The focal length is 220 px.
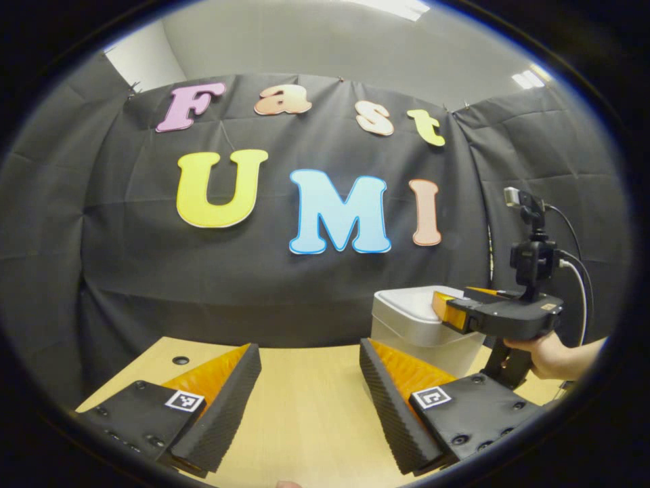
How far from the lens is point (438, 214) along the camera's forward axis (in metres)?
0.969

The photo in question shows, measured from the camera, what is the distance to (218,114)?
2.459ft

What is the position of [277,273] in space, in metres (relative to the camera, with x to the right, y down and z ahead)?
(-0.165, 0.118, 0.743)

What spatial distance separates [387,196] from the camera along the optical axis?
89.7 centimetres

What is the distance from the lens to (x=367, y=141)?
2.985ft

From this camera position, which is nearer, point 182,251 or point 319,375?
point 319,375

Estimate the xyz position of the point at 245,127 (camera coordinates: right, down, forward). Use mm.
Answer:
(-334, -590, 777)

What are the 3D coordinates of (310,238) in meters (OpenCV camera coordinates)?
(-0.052, -0.024, 0.781)

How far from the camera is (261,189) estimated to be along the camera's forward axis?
0.766 metres

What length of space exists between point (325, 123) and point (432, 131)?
699 millimetres

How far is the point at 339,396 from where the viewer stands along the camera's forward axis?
17.50 inches

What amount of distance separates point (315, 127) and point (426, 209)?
0.674 metres

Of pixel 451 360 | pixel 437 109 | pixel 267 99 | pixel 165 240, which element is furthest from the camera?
pixel 437 109

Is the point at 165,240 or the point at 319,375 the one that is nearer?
the point at 319,375

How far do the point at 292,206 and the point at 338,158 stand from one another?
1.072 ft

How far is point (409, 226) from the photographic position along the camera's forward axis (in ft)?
2.960

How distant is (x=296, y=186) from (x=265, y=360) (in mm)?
731

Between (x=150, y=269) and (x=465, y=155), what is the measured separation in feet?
6.042

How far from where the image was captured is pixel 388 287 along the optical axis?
2.768 feet

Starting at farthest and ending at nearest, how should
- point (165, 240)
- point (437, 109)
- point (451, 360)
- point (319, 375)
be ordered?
1. point (437, 109)
2. point (165, 240)
3. point (319, 375)
4. point (451, 360)

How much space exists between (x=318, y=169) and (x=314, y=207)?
0.198 meters

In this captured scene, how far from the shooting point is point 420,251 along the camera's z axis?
0.910 metres

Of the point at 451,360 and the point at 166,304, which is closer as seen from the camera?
the point at 451,360
